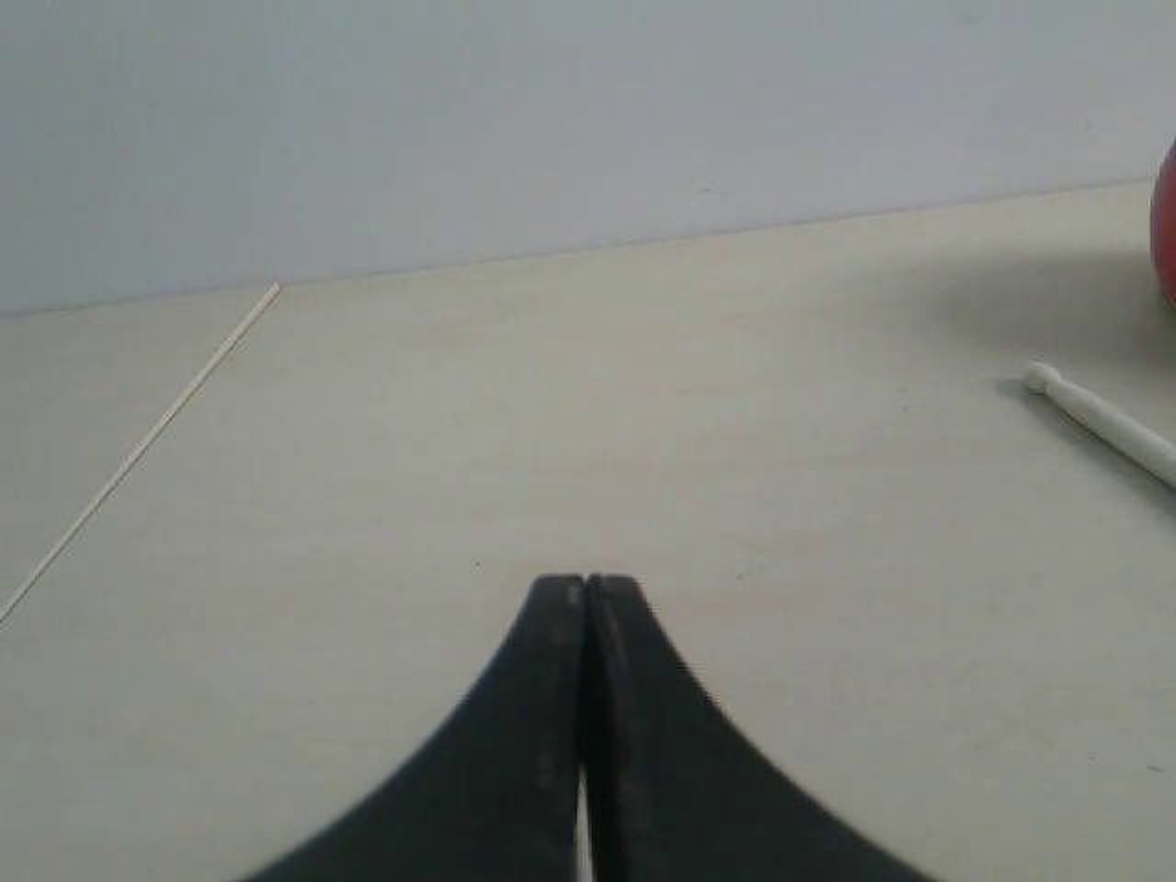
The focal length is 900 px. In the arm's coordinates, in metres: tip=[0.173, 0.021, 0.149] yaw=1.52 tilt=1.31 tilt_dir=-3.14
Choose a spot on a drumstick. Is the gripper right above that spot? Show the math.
Drumstick: pixel (1129, 436)
Going straight down, the gripper lands: below the image
Offset right in the image ≈ 0.206 m
Offset up in the image ≈ 0.242 m
Image right, in the arm's axes = (cos(yaw), sin(yaw)) = (cos(1.52), sin(1.52)) = (0.051, 0.999)
Image up, in the arm's axes = (-sin(yaw), cos(yaw)) = (-0.999, 0.051)
Move = offset right * image right + offset up * image up = 0.206 * (0.051, 0.999) + 0.242 * (-0.999, 0.051) = (-0.231, 0.218) m
New position = tip + move = (0.173, 0.021) + (-0.231, 0.218) = (-0.058, 0.239) m
Length of the move = sqrt((-0.231)^2 + 0.218^2) = 0.318 m
Lined up (within 0.02 m)? 0.318 >= 0.02, so no
